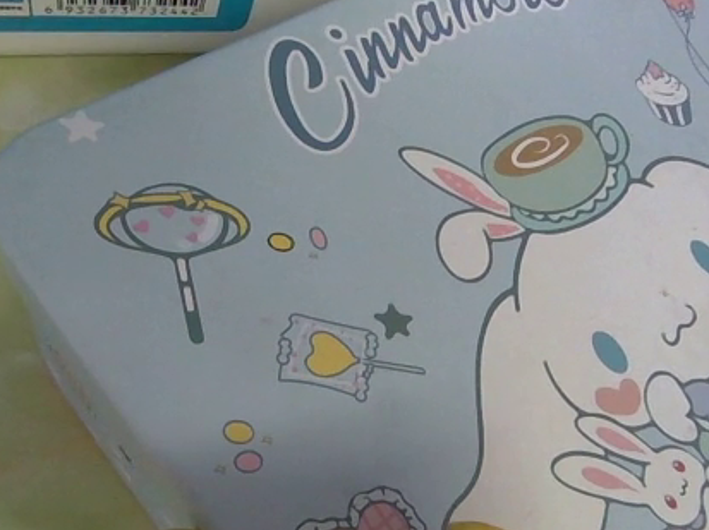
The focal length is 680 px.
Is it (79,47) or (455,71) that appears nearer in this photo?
(455,71)

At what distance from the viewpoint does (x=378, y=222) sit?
0.12 m

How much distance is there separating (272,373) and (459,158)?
0.06 meters

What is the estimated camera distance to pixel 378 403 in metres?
0.10

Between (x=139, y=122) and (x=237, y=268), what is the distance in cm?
3.0

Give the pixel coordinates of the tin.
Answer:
[452, 330]

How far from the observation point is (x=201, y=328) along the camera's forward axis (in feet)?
0.33

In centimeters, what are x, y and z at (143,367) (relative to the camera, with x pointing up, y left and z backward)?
(-1.5, 3.1, -9.5)

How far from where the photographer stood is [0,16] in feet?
0.55

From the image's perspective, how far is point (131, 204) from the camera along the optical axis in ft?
0.34

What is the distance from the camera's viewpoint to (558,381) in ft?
0.37

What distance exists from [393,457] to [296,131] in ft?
0.19

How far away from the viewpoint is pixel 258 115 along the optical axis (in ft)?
0.39

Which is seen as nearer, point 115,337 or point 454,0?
point 115,337

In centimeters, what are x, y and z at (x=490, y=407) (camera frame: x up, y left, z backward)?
(-2.3, -2.2, -10.8)

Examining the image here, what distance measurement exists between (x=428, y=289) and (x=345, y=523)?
4.1cm

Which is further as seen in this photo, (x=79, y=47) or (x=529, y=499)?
(x=79, y=47)

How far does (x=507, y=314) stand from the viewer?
11.6 centimetres
